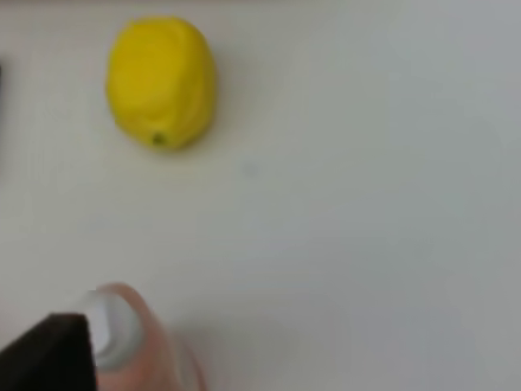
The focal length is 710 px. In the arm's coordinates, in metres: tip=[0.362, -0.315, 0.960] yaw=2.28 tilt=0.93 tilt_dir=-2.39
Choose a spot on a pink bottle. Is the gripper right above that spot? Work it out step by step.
Pink bottle: pixel (146, 371)
Where the gripper would land: below the image
Offset right in the image: about -0.079 m
Offset up in the image: about 0.036 m
Image right, in the arm's axes = (cos(yaw), sin(yaw)) = (cos(2.28), sin(2.28)) = (-0.651, 0.759)
Image up, in the arm's axes = (-sin(yaw), cos(yaw)) = (-0.759, -0.651)
Move = offset right * image right + offset up * image up = -0.079 * (-0.651, 0.759) + 0.036 * (-0.759, -0.651) = (0.024, -0.083) m
Target = tip + move = (0.362, -0.315) + (0.024, -0.083) = (0.386, -0.398) m
Distance to move = sqrt(0.024^2 + (-0.083)^2) = 0.086 m
Lined up (within 0.02 m)? 0.086 >= 0.02, so no
